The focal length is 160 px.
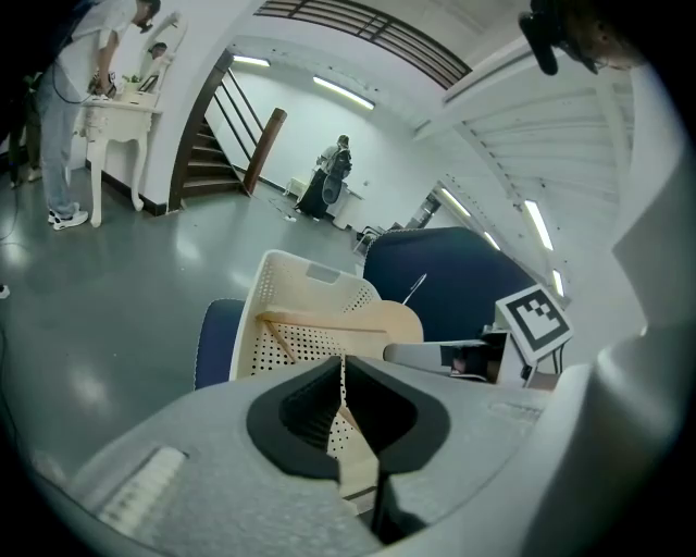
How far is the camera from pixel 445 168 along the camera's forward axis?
2.802 metres

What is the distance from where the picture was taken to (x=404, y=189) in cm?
309.2

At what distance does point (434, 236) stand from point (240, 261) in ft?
3.810

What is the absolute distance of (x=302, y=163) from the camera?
2838mm

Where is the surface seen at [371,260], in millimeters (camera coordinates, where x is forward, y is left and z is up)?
(432, -75, 41)

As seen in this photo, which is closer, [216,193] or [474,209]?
[216,193]

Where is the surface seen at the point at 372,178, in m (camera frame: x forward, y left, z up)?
(2.985, -0.585, 1.944)

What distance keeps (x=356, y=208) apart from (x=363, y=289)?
9.467ft

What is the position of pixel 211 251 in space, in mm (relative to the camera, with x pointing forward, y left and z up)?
(931, 888, 163)

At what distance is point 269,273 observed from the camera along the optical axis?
12.08 inches

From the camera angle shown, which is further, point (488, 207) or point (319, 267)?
point (488, 207)

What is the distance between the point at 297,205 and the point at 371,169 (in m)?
1.625

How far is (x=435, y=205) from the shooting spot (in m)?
5.127

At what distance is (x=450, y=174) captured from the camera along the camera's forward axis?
317.1 cm

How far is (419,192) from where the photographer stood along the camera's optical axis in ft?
10.194

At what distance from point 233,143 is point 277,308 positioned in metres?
4.049

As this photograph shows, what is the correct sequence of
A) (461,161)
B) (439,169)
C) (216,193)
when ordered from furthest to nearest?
(439,169) > (461,161) > (216,193)

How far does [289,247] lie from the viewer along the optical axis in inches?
62.35

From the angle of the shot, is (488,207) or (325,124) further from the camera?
(488,207)

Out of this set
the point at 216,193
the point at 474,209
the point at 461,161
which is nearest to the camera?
the point at 216,193

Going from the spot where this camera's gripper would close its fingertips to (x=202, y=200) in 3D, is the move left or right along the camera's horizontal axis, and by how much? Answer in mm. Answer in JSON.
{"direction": "left", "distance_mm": 1414}

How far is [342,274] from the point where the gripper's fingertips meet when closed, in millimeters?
257

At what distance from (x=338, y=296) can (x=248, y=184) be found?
2.411 m

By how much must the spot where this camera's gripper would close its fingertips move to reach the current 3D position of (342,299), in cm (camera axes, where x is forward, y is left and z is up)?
(28.6, 1.1, -0.5)

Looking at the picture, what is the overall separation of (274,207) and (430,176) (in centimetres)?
311.8

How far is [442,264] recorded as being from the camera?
0.334 meters
